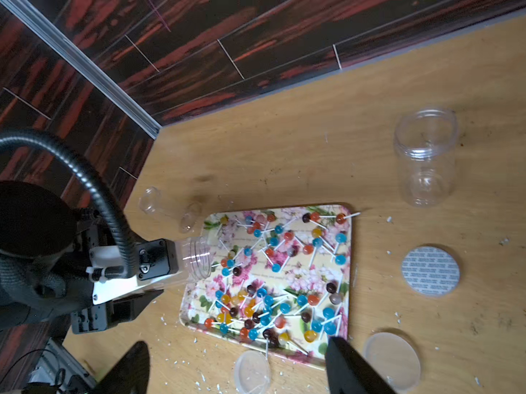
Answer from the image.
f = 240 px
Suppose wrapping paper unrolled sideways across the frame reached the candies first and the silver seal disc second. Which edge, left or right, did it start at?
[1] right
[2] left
2
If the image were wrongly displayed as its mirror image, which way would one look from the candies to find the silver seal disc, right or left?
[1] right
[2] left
2
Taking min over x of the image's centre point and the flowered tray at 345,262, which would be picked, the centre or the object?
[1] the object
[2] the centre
2
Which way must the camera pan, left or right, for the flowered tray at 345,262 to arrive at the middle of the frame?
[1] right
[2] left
1
